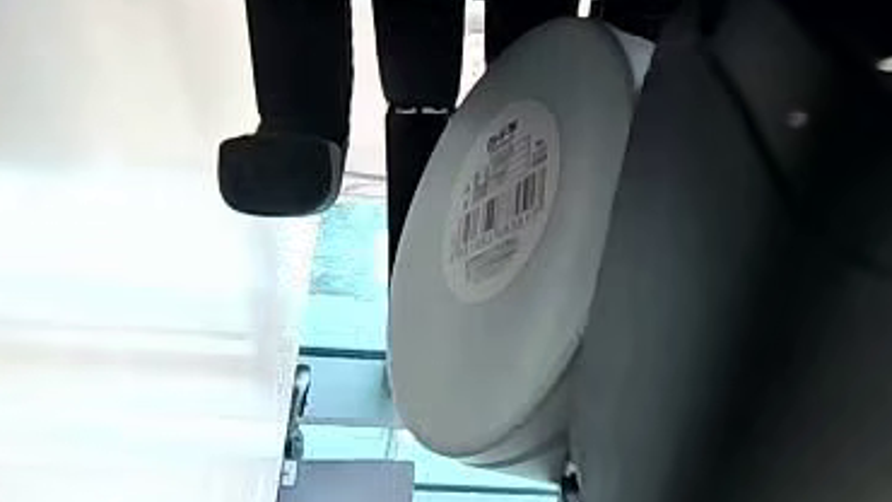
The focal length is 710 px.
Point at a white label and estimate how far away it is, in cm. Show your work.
Position in the image: (509, 208)
Opposite edges: (469, 299), (534, 102)
Span in the image = √((534 − 469)² + (299 − 102)²) = 207 px
Real span ≈ 2.8 cm
Distance from the camera = focal length × real span ÷ span in the image = 710 × 2.8 ÷ 207 = 9.6 cm
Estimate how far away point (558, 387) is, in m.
0.08
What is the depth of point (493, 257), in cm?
9.4
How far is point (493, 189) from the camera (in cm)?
9.8
